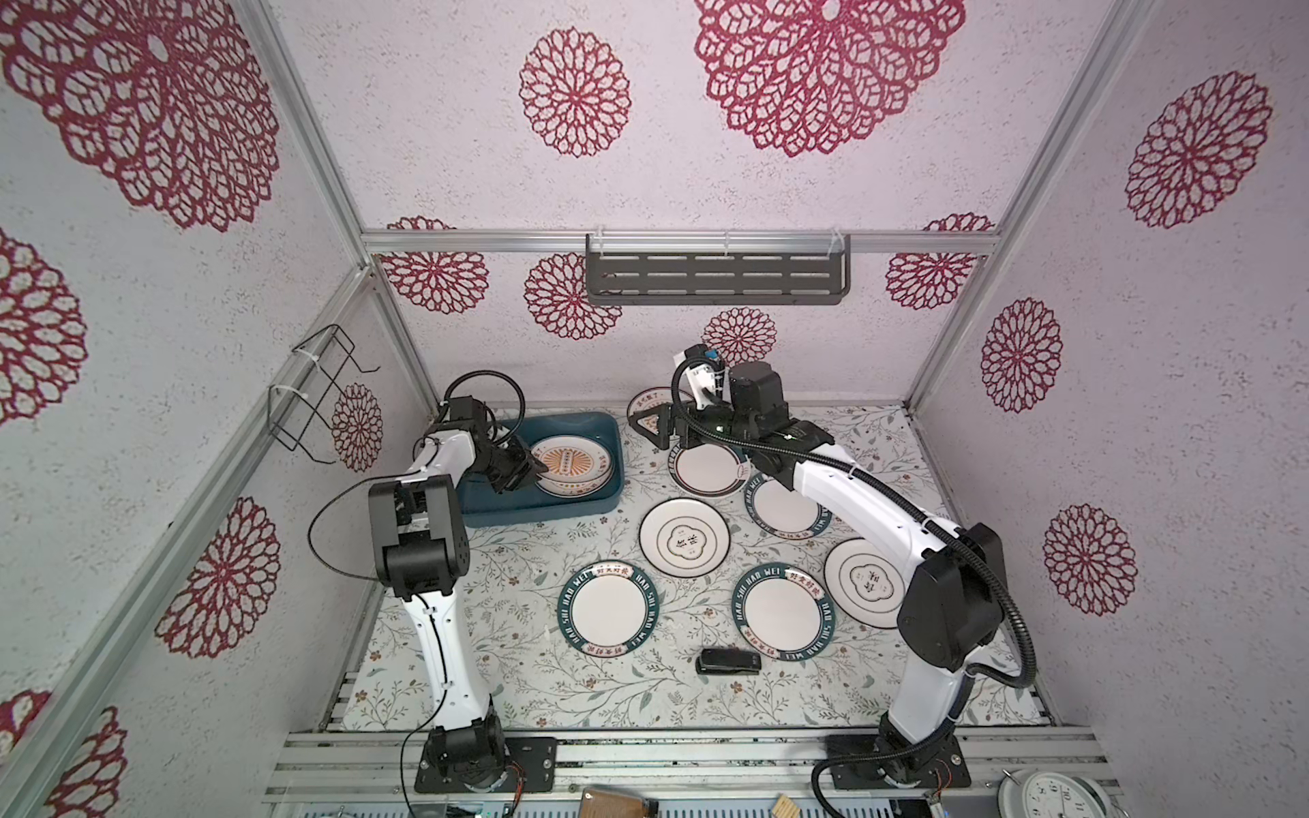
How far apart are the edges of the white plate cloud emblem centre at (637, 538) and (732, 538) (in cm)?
18.6
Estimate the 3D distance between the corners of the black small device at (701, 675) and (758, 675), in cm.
9.5
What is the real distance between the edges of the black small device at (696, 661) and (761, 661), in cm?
10.8
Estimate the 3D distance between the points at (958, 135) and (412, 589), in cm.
107.3
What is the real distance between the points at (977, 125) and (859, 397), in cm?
60.8
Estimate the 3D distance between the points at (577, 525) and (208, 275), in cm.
67.4
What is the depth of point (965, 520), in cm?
109.4
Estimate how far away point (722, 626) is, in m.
0.897
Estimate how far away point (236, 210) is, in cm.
68.5
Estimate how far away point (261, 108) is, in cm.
73.1
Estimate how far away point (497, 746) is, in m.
0.678
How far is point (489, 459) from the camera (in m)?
0.893
